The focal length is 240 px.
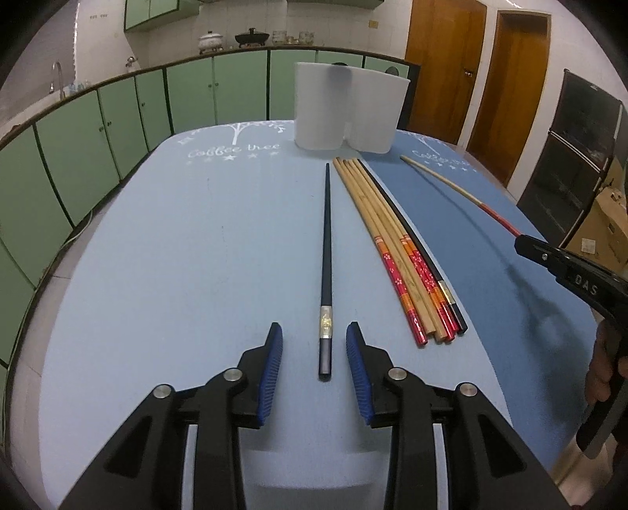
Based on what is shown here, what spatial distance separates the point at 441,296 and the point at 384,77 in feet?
0.88

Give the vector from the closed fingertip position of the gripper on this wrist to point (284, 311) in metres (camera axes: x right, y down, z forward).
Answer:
(-0.017, -0.009, 0.008)

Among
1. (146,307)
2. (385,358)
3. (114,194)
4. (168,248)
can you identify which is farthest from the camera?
(114,194)

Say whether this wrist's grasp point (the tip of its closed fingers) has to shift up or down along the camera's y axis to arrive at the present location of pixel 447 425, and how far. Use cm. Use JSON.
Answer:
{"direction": "down", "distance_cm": 1.7}

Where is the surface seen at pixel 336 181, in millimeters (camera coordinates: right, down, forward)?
(24, -91, 244)

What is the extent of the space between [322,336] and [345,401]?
0.04 m

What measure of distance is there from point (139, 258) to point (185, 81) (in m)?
2.19

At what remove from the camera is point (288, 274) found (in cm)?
15.8

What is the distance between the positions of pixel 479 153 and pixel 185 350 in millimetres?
3148

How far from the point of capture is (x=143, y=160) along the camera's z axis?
55.11 inches

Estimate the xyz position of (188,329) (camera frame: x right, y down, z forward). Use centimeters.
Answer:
(-7.4, 3.7, 12.4)

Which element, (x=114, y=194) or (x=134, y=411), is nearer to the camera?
(x=134, y=411)

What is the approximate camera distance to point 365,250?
0.18 meters

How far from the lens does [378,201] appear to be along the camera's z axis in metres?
0.22

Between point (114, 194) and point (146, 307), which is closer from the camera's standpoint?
point (146, 307)

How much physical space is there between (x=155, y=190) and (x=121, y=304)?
154mm

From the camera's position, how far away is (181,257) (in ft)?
0.53

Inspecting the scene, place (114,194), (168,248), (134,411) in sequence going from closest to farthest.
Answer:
(134,411), (168,248), (114,194)

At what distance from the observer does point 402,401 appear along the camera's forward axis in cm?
6.2

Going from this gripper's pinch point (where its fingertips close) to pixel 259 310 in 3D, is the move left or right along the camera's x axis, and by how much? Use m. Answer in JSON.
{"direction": "left", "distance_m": 0.032}

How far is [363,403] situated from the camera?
0.07 meters

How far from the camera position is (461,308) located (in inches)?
5.80

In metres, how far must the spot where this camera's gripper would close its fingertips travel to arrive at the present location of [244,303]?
0.04

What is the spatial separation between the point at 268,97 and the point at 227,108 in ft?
1.21

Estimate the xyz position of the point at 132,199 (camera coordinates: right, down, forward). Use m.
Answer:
(-0.209, -0.077, 0.210)

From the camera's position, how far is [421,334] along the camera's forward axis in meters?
0.13

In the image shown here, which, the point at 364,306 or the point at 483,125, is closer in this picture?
the point at 364,306
